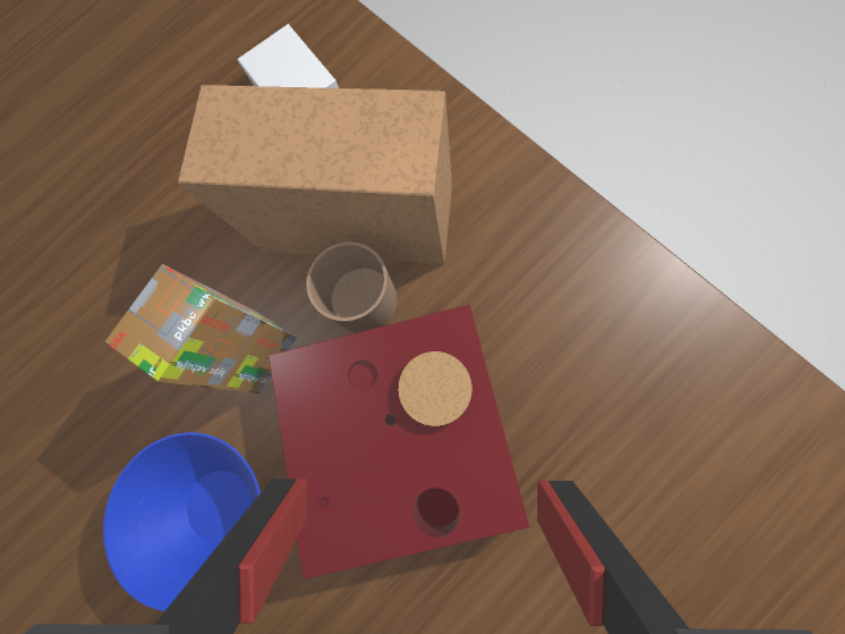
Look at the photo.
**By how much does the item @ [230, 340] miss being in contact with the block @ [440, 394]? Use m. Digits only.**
0.007

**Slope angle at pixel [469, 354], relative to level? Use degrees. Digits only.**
0

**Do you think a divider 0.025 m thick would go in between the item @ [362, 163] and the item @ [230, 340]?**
yes

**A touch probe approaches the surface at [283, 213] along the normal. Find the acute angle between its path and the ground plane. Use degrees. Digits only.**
0

